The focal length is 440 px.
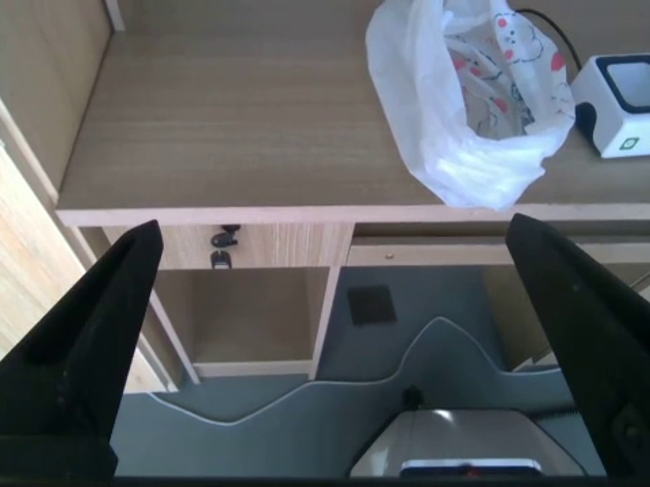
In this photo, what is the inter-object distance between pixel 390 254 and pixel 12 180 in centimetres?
43.9

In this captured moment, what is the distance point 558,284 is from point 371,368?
3.492ft

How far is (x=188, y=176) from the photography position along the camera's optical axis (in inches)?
19.34

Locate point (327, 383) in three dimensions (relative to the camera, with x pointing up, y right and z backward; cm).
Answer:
(-34.3, 0.5, -109.7)

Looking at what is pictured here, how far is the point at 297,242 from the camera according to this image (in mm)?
561

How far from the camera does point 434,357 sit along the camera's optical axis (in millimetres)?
1165

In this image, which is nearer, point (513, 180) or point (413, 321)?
point (513, 180)

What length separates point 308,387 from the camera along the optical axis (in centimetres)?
108.8

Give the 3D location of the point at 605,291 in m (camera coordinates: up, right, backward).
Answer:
(-0.010, 0.060, -0.100)

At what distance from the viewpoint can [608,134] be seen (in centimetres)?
55.1

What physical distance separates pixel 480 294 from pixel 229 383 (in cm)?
71.9

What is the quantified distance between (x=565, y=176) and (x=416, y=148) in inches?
7.59

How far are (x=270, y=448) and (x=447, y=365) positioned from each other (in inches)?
19.02

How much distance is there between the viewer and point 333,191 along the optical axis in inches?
19.64

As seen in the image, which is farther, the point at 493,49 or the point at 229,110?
the point at 493,49

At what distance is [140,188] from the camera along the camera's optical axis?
47.4cm

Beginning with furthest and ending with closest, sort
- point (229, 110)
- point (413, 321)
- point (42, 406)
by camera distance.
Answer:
point (413, 321) → point (229, 110) → point (42, 406)

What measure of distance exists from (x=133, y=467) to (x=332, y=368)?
0.503 m

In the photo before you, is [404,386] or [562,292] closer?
[562,292]

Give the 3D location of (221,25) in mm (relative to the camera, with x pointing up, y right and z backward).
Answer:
(328, -155, -674)

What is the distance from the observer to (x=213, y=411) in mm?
1030

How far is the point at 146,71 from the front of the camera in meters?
0.593

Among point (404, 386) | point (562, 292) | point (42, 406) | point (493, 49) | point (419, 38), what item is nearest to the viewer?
point (42, 406)
